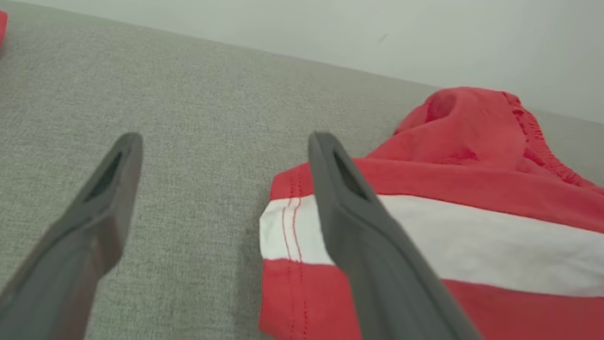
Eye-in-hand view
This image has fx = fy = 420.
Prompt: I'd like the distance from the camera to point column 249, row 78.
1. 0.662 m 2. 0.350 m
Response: 2

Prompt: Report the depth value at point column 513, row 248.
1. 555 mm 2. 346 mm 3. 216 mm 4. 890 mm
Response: 3

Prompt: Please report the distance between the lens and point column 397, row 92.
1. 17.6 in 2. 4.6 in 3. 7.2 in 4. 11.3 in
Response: 1

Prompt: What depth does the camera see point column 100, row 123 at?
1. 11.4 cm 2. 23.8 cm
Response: 2

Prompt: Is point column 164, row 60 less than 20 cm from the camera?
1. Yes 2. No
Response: 2

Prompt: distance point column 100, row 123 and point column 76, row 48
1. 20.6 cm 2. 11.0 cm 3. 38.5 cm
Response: 2

